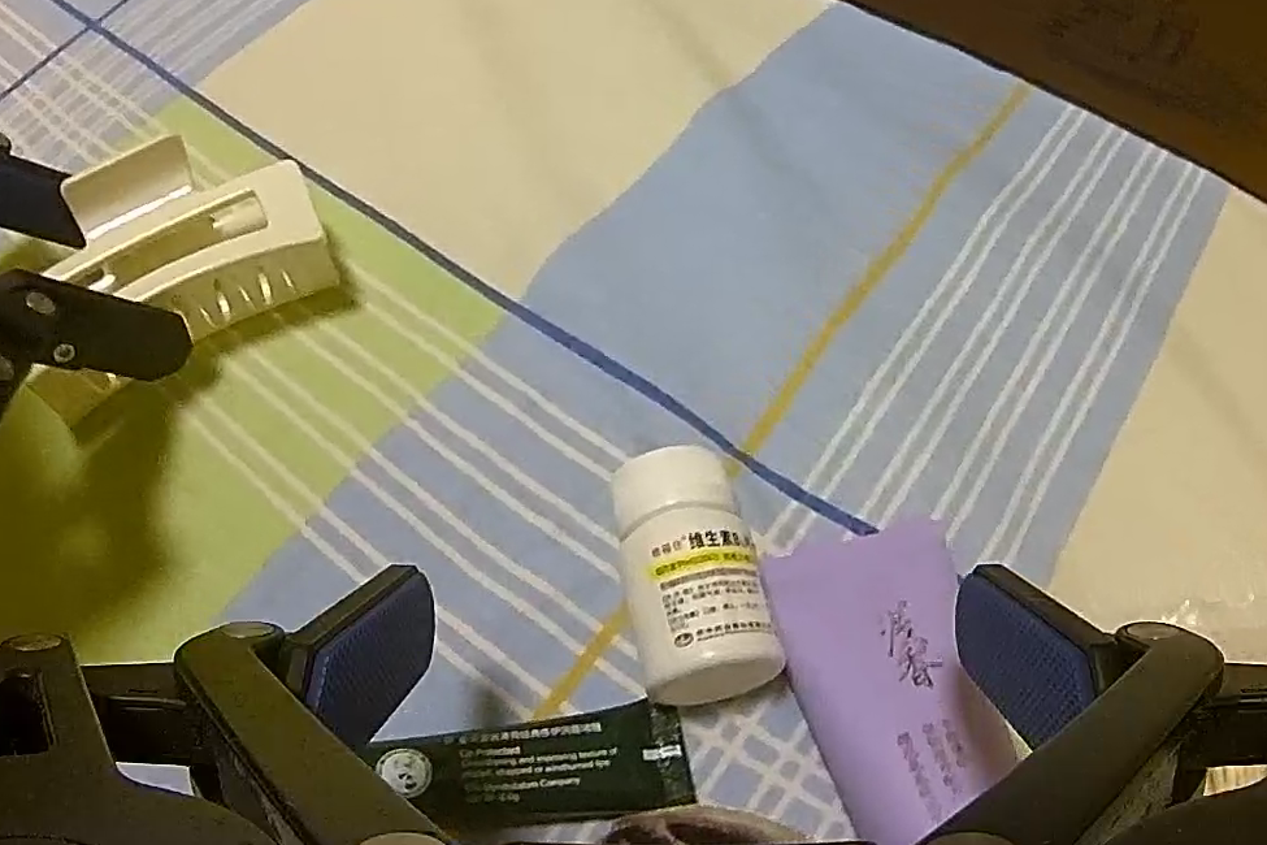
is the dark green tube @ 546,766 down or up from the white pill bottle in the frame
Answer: Down
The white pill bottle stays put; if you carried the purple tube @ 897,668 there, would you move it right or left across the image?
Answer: Left
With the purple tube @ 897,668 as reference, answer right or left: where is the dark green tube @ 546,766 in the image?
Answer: Left
